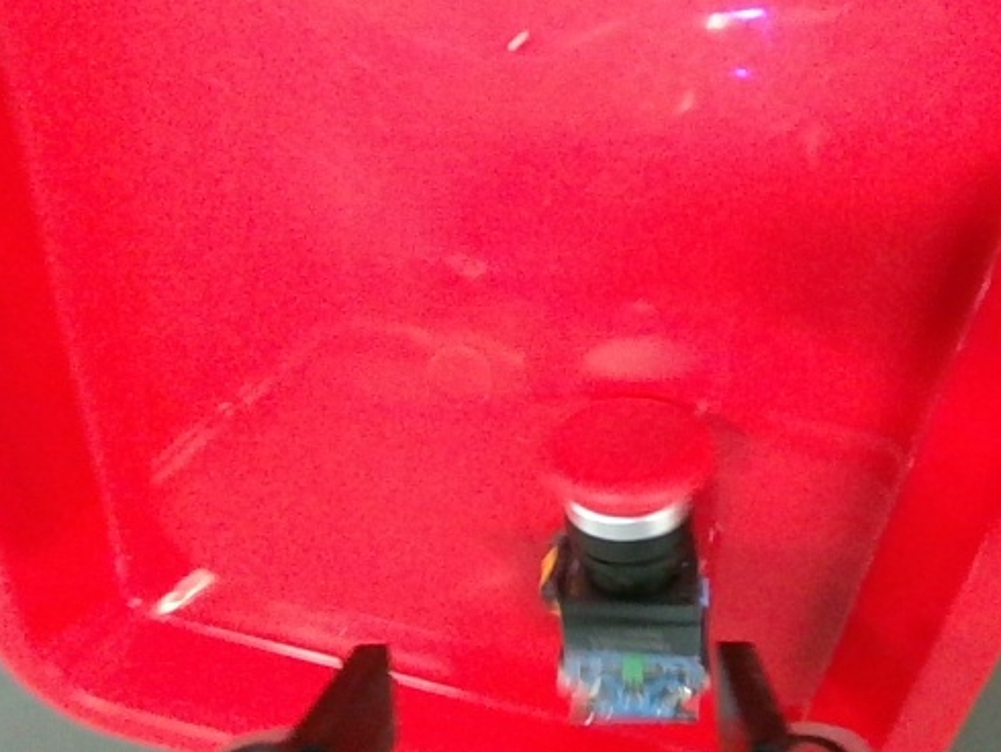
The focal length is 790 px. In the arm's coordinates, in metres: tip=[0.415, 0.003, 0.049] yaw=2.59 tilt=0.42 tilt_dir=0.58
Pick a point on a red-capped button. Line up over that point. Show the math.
Red-capped button: pixel (632, 528)
Where the gripper would land: (581, 625)
Error right in the picture ≈ 0.011 m
Error up in the picture ≈ 0.026 m
Picture right, in the arm's axes = (cos(yaw), sin(yaw)) = (cos(2.59), sin(2.59)) = (-0.852, 0.524)
Picture up, in the arm's axes = (-sin(yaw), cos(yaw)) = (-0.524, -0.852)
Move = error right × picture right + error up × picture up = 0.011 × (-0.852, 0.524) + 0.026 × (-0.524, -0.852) = (-0.023, -0.016) m
Goal = tip + move = (0.415, 0.003) + (-0.023, -0.016) = (0.392, -0.013) m
Distance to move = √((-0.023)² + (-0.016)²) = 0.028 m
Lined up before the move (within 0.02 m)? 0.028 ≥ 0.02, so no
